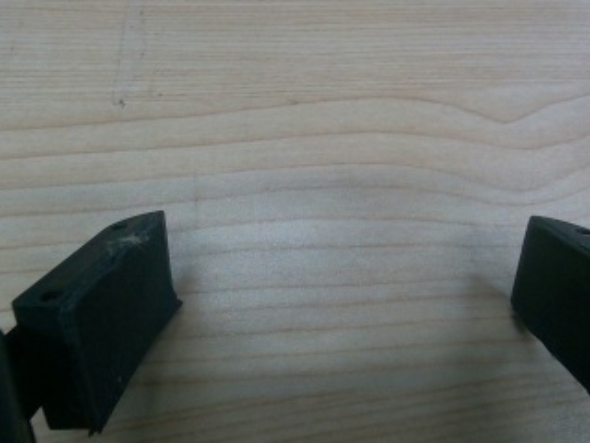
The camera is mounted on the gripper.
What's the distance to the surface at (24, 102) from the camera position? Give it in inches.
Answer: 5.1 inches
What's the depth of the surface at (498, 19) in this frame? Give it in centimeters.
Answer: 14.5 centimeters
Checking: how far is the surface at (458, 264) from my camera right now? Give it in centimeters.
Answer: 10.3 centimeters
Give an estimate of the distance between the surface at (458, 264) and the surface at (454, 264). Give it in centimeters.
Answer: 0.1 centimeters
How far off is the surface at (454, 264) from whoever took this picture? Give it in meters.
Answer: 0.103 meters
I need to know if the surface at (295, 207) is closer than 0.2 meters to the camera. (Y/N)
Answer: Y
